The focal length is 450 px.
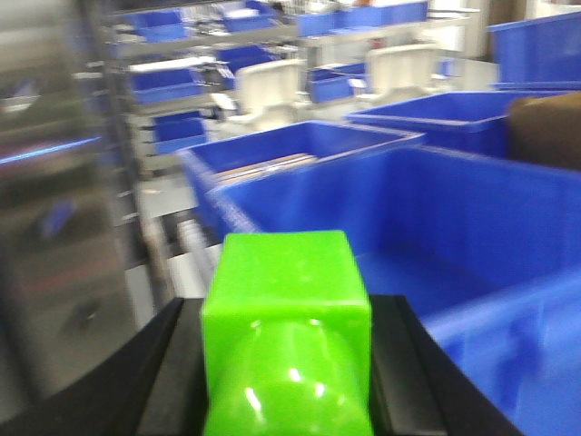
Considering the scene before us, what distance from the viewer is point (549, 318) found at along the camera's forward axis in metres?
0.254

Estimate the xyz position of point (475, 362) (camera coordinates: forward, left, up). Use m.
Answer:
(0.256, -0.111, -0.094)

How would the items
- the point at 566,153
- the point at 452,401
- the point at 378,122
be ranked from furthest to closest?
the point at 378,122 > the point at 566,153 > the point at 452,401

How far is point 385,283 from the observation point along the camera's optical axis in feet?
1.960

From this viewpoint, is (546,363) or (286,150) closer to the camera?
(546,363)

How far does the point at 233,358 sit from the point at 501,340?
0.225 metres

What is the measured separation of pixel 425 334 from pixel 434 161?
0.573m

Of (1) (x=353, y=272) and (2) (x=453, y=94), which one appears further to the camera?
(2) (x=453, y=94)

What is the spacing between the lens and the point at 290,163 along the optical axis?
1015 millimetres

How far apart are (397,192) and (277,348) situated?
2.050 ft

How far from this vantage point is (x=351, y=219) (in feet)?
2.193

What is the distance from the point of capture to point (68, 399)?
7.2cm

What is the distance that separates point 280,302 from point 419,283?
1.768 ft

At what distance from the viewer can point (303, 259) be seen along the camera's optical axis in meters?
0.097

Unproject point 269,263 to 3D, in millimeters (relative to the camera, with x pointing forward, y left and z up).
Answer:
(95, 2, -14)

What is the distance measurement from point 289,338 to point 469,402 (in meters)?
0.031

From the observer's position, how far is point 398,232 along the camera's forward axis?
0.692m

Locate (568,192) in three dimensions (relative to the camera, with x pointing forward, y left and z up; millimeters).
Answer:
(439, -281, 5)

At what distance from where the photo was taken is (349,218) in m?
0.667

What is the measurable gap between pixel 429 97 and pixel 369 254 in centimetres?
59.8

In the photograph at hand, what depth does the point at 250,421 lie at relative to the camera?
75mm

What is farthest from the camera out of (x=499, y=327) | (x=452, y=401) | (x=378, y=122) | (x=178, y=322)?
(x=378, y=122)

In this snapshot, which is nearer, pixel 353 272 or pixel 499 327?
pixel 353 272
